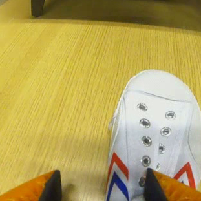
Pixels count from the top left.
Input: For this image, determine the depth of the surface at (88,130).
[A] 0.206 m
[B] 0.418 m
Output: [A] 0.206 m
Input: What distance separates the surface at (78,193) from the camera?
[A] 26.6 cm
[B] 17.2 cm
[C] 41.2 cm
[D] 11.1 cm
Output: [B] 17.2 cm
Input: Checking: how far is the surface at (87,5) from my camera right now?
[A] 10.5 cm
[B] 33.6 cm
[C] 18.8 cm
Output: [B] 33.6 cm
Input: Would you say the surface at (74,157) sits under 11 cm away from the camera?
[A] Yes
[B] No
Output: [B] No
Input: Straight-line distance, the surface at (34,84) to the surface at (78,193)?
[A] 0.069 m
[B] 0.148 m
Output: [B] 0.148 m
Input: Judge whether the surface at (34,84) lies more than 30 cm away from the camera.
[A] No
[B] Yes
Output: [A] No
